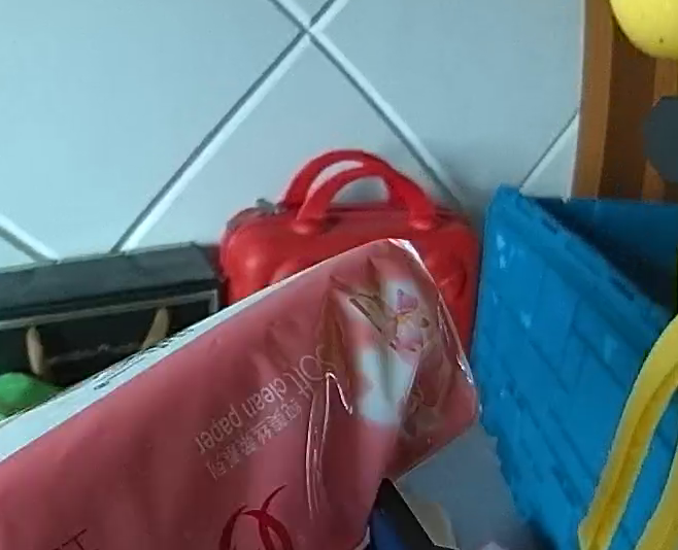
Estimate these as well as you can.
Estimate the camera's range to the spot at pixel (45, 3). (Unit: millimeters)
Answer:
587 mm or so.
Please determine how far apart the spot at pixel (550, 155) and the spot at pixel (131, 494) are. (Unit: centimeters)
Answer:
approx 99.3 cm
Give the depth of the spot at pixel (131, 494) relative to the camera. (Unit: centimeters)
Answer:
The spot at pixel (131, 494) sits about 7.9 cm away.
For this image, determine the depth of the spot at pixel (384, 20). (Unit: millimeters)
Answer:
About 770 mm from the camera.
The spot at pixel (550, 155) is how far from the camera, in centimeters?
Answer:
97.2 cm, roughly.
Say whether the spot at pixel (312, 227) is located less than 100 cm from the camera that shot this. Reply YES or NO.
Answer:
YES
